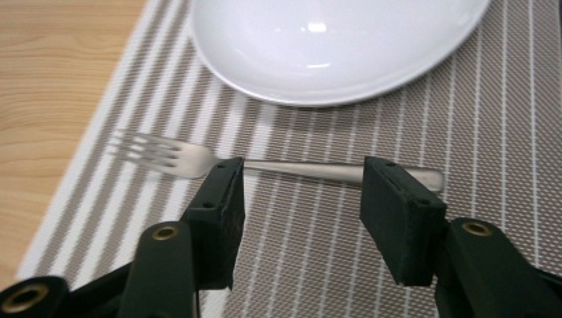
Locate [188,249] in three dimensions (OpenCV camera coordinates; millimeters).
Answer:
(-20, 19, 62)

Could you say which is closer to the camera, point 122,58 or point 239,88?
point 239,88

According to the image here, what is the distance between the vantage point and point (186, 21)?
0.788 ft

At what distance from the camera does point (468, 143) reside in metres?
0.154

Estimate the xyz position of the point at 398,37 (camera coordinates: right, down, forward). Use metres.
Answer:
(0.076, -0.078, 0.183)

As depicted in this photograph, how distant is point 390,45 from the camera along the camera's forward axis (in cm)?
18.2

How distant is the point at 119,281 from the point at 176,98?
0.170m

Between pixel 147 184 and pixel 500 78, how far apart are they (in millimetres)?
225

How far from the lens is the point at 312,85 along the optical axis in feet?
0.593

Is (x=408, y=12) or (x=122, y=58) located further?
(x=122, y=58)

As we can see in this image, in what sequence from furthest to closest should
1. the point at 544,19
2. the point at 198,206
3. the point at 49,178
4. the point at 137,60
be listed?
the point at 137,60 → the point at 49,178 → the point at 544,19 → the point at 198,206

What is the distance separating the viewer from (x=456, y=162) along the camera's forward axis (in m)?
0.152

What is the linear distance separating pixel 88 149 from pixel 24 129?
0.077 meters

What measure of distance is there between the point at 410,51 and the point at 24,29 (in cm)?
36.7

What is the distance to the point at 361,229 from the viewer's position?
0.152 m

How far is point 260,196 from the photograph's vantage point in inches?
6.73

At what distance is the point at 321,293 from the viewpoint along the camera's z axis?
0.146m
